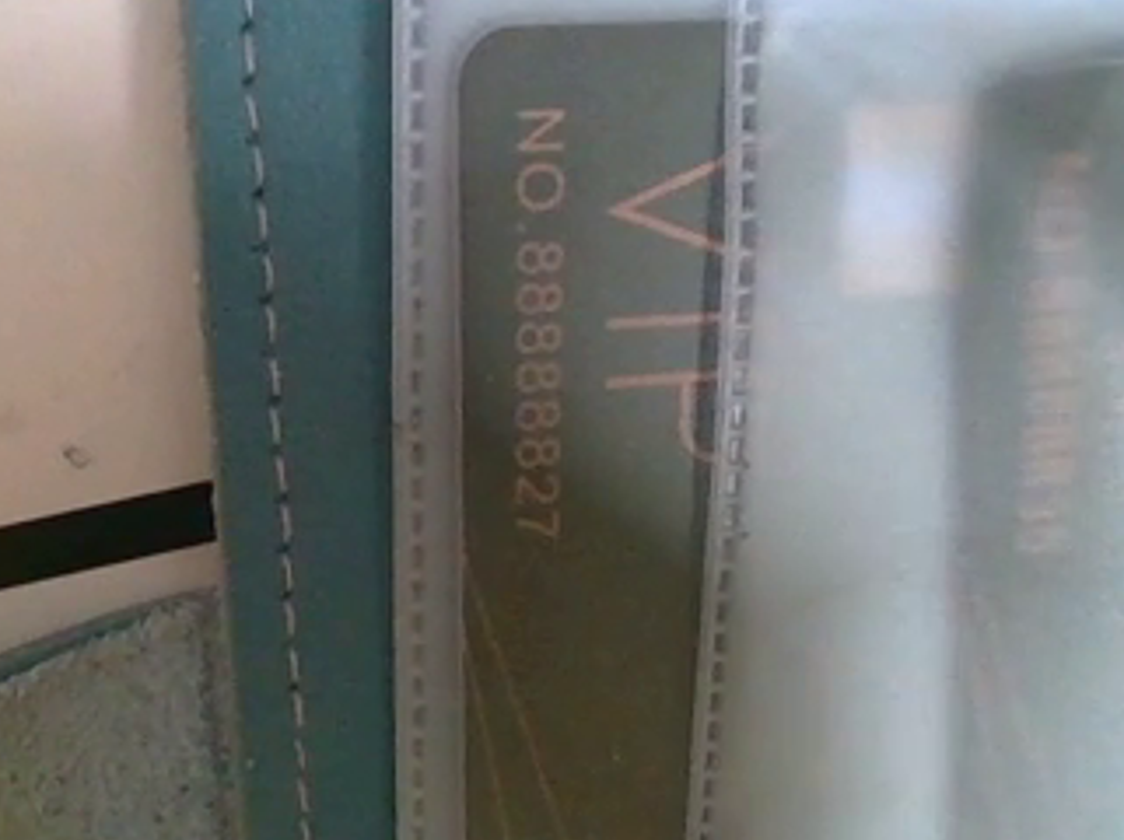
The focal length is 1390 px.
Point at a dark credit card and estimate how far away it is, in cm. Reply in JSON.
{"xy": [590, 124], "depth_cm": 7.7}
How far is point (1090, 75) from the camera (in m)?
0.079
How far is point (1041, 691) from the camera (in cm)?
9.2
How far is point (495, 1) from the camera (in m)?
0.075
